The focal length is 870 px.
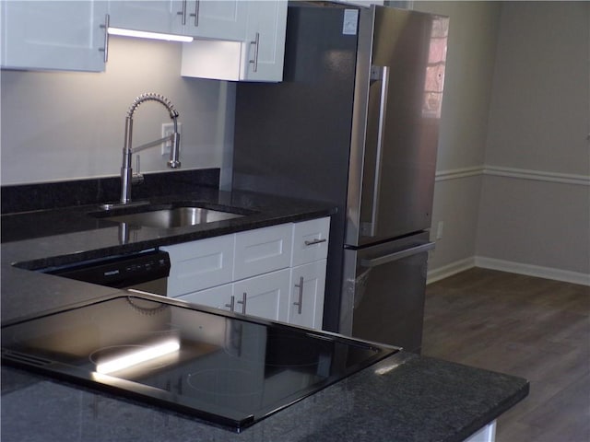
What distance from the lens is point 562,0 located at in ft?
19.9

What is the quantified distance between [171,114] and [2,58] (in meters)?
1.01

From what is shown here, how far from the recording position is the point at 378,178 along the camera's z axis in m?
3.70

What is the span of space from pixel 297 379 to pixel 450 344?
333 centimetres

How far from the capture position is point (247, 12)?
340cm

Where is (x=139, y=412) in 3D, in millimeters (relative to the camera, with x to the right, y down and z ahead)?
(-228, 283, 1275)

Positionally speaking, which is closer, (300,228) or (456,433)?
(456,433)

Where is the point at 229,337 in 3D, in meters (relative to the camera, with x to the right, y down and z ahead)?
(-0.13, 0.23, 1.68)

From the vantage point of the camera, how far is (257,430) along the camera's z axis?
1.25 m

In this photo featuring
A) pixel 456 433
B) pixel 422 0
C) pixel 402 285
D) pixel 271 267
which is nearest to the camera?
pixel 456 433

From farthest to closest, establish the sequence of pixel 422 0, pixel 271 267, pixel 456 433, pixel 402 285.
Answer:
pixel 422 0
pixel 402 285
pixel 271 267
pixel 456 433

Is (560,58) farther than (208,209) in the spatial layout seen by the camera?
Yes

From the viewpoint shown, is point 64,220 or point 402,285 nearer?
point 64,220

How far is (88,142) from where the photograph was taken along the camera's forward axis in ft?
10.8

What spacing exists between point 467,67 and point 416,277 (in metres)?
2.39

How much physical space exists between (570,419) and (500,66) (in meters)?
3.37

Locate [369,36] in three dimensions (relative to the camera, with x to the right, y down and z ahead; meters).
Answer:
(0.30, -0.75, 3.52)

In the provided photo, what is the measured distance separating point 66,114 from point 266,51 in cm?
88

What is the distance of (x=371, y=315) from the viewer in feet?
12.6

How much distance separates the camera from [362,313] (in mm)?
3783

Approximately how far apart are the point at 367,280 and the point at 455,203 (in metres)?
2.60

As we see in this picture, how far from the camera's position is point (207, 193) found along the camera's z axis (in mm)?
3826

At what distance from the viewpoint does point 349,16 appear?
3.56 meters
